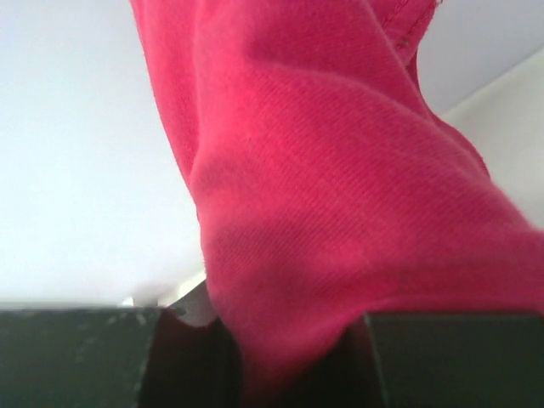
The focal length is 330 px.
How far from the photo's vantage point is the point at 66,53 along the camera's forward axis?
21.6cm

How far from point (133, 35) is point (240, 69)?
0.180m

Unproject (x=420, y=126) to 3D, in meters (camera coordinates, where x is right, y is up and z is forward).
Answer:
(0.029, 0.015, 0.065)

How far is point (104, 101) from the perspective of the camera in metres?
0.255

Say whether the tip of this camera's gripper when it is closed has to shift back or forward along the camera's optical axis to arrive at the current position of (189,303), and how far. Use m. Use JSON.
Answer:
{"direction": "back", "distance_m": 0.069}

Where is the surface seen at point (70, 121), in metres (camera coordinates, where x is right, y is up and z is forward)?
(-0.166, 0.066, 0.270)

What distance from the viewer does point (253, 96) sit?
68mm

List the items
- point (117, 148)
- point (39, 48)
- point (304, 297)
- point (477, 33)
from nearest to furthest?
point (304, 297) < point (39, 48) < point (477, 33) < point (117, 148)

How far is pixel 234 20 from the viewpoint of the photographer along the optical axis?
0.239ft

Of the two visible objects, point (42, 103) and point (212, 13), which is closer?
point (212, 13)

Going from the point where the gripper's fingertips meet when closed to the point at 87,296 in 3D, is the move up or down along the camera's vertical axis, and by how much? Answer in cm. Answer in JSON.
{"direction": "down", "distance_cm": 21.0}

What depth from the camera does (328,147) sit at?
2.46 inches

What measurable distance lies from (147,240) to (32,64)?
0.338 metres

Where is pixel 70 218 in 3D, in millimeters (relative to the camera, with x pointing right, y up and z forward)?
(-263, -20, 425)

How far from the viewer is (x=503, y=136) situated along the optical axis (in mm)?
274

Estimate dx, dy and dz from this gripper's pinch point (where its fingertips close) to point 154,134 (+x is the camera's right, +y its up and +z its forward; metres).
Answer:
(-0.105, 0.078, 0.146)

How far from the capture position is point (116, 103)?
10.16 inches

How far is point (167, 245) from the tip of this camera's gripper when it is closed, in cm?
43.4

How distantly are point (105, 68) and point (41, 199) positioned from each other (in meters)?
0.228

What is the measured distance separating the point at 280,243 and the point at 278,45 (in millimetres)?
41

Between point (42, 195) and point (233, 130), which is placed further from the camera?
point (42, 195)

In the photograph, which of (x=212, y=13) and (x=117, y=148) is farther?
(x=117, y=148)

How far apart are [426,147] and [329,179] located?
2.0cm

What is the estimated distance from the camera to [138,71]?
23.5 centimetres

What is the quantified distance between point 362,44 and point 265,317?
0.062 meters

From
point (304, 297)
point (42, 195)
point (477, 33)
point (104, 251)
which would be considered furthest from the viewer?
point (104, 251)

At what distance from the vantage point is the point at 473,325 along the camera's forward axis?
0.105 ft
